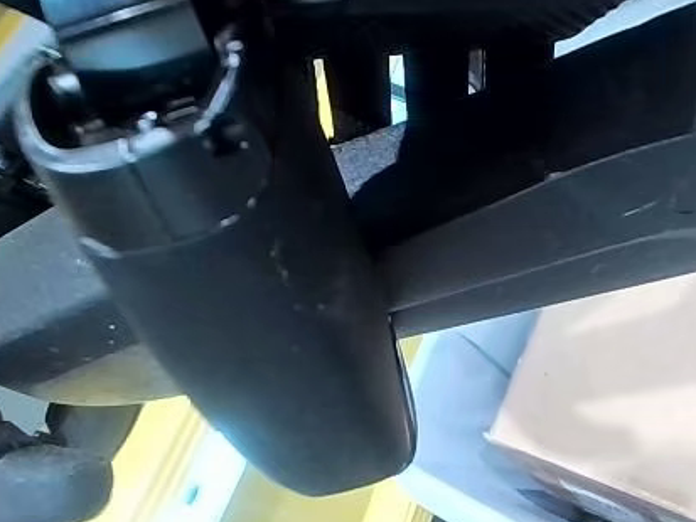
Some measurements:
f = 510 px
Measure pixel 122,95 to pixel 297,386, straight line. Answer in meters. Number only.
0.050

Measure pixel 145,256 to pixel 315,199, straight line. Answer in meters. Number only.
0.023

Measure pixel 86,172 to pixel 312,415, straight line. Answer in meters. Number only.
0.053

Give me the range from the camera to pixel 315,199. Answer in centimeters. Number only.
7.1

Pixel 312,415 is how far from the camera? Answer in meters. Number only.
0.089

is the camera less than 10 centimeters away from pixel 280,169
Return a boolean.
True

